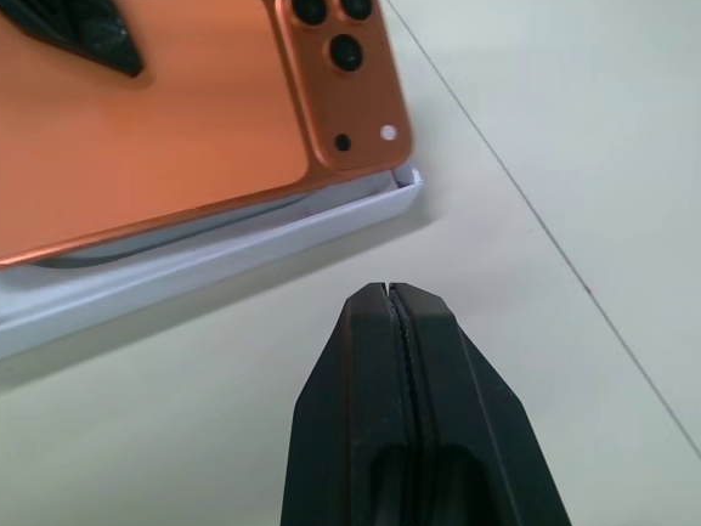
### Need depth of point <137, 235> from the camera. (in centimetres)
14.9 cm

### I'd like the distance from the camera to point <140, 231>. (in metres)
0.149 m

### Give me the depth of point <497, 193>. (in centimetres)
24.2 cm

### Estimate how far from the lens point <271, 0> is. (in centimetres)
16.9 cm

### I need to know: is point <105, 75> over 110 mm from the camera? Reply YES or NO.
YES

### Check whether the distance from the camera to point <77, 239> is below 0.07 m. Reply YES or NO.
NO

